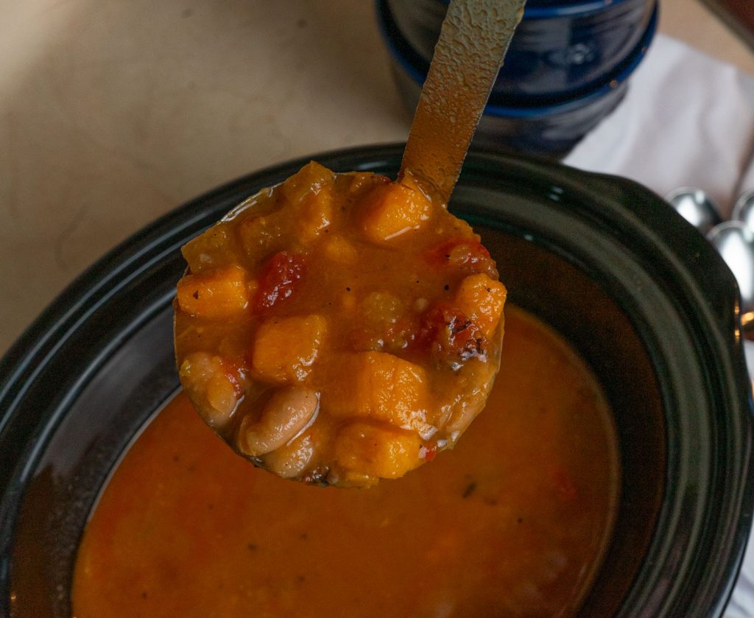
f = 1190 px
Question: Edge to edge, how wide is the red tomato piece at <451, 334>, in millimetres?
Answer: The real width of the red tomato piece at <451, 334> is roughly 15 mm.

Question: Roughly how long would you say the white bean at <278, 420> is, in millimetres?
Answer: Judging from the image, the white bean at <278, 420> is about 26 mm long.

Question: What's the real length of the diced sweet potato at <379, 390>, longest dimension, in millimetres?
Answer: At full length, the diced sweet potato at <379, 390> measures close to 27 mm.

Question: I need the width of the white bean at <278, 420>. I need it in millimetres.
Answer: The true width of the white bean at <278, 420> is 12 mm.

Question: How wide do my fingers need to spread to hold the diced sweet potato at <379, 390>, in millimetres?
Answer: To fit around the diced sweet potato at <379, 390>, the fingers should spread 18 mm.

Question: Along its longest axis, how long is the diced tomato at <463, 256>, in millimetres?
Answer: Physically, the diced tomato at <463, 256> is about 19 mm in length.

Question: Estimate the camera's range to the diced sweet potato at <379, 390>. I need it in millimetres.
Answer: From the viewpoint of this photo, the diced sweet potato at <379, 390> is 324 mm away.

